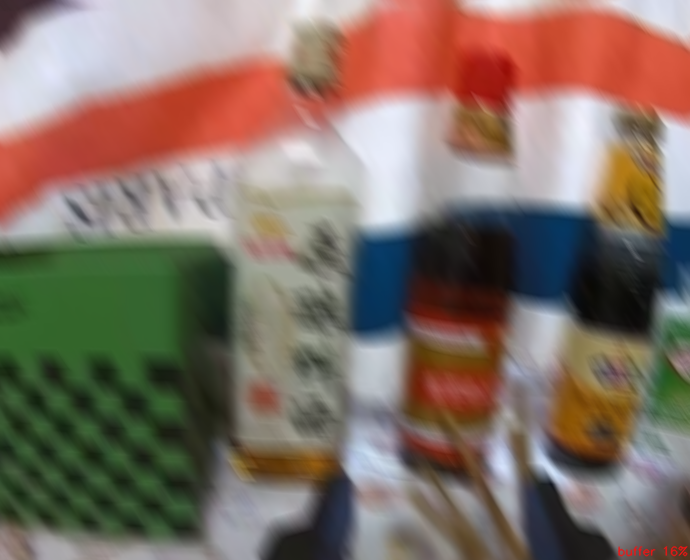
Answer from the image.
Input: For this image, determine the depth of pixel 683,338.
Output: 0.282 meters
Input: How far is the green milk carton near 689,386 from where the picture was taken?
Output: 0.279 meters
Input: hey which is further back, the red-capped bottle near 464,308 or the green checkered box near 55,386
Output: the red-capped bottle
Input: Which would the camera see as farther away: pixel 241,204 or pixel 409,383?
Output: pixel 409,383
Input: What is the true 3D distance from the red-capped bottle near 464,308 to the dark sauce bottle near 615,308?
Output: 0.097 meters
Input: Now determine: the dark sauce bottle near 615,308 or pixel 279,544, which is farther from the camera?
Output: the dark sauce bottle near 615,308
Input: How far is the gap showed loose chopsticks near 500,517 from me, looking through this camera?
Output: 0.230 meters
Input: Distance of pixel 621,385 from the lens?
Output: 0.255 meters
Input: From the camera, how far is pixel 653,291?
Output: 0.252 meters
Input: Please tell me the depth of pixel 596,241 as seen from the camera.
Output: 0.266 meters
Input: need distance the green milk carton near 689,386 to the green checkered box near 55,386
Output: 0.397 meters
